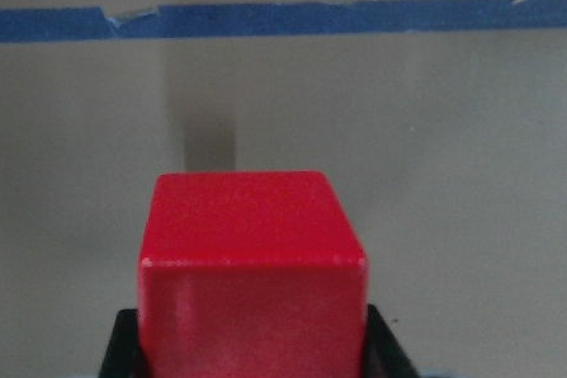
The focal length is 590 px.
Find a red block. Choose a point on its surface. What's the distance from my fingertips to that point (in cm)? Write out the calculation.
Where the fingertips would meet: pixel (244, 338), depth ≈ 16.0 cm
Red block: pixel (253, 261), depth ≈ 12.5 cm
Forward = object depth - fingertip depth = 12.5 - 16.0 = -3.5 cm
Right of the fingertips ≈ -0.1 cm
Down from the fingertips ≈ -2.9 cm
Distance = √(forward² + right² + down²) = √((-3.5)² + (-0.1)² + (-2.9)²) = 4.5 cm
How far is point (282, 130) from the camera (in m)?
0.188
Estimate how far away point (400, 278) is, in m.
0.207
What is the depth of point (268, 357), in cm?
12.9
